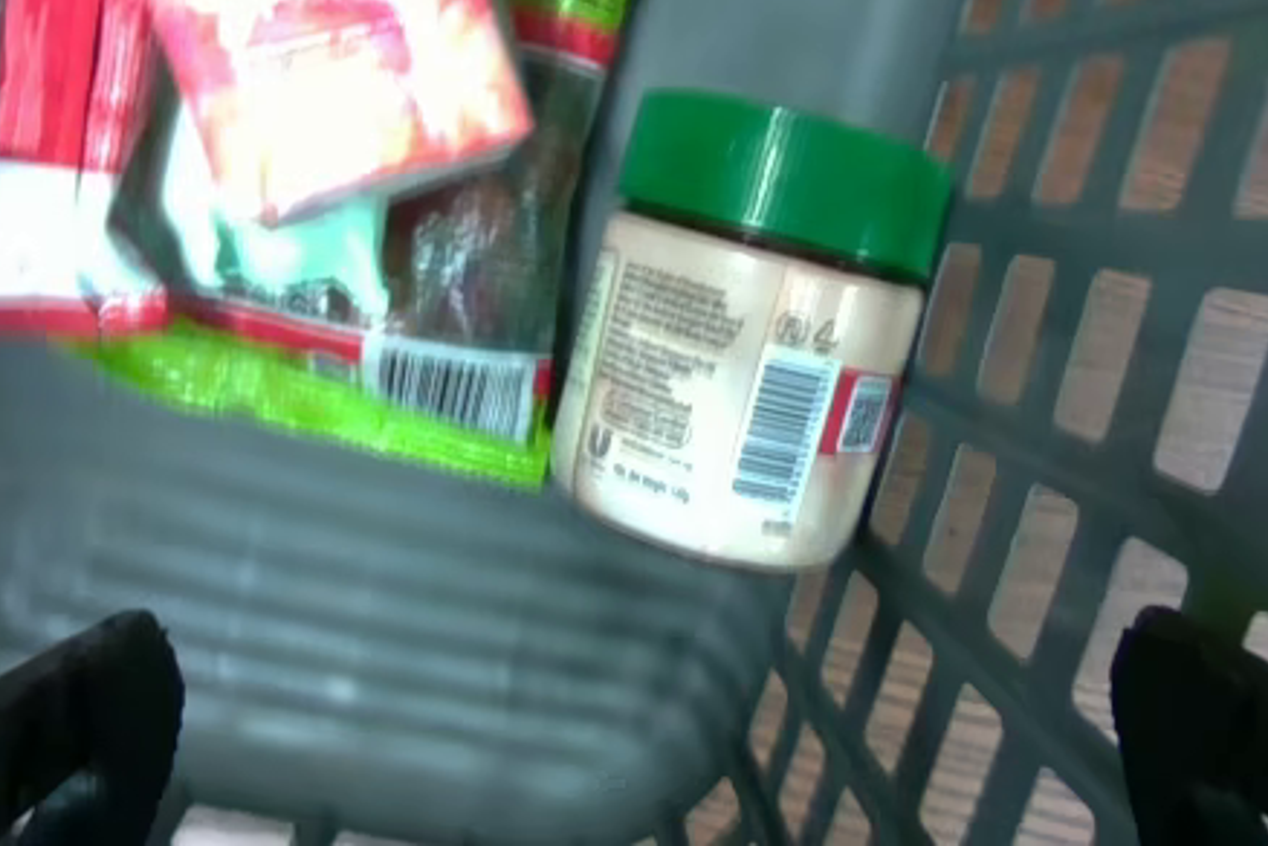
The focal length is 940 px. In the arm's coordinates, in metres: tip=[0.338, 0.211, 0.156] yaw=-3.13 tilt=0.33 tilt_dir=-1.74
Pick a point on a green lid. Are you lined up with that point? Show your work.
Green lid: pixel (754, 166)
Where the gripper would land: (622, 454)
Error right in the picture ≈ 0.023 m
Error up in the picture ≈ 0.052 m
Picture right, in the arm's axes = (cos(yaw), sin(yaw)) = (cos(-3.13), sin(-3.13)) = (-1.000, -0.012)
Picture up, in the arm's axes = (-sin(yaw), cos(yaw)) = (0.012, -1.000)
Move = error right × picture right + error up × picture up = 0.023 × (-1.000, -0.012) + 0.052 × (0.012, -1.000) = (-0.022, -0.052) m
Target = tip + move = (0.338, 0.211) + (-0.022, -0.052) = (0.316, 0.159) m
Distance to move = √((-0.022)² + (-0.052)²) = 0.056 m
Lined up (within 0.02 m)? 0.056 ≥ 0.02, so no
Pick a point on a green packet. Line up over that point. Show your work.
Green packet: pixel (206, 372)
Where the gripper would land: (622, 454)
Error right in the picture ≈ -0.089 m
Error up in the picture ≈ 0.009 m
Picture right, in the arm's axes = (cos(yaw), sin(yaw)) = (cos(-3.13), sin(-3.13)) = (-1.000, -0.012)
Picture up, in the arm's axes = (-sin(yaw), cos(yaw)) = (0.012, -1.000)
Move = error right × picture right + error up × picture up = -0.089 × (-1.000, -0.012) + 0.009 × (0.012, -1.000) = (0.089, -0.008) m
Target = tip + move = (0.338, 0.211) + (0.089, -0.008) = (0.427, 0.203) m
Distance to move = √(0.089² + (-0.008)²) = 0.089 m
Lined up before moving (within 0.02 m)? 0.089 ≥ 0.02, so no
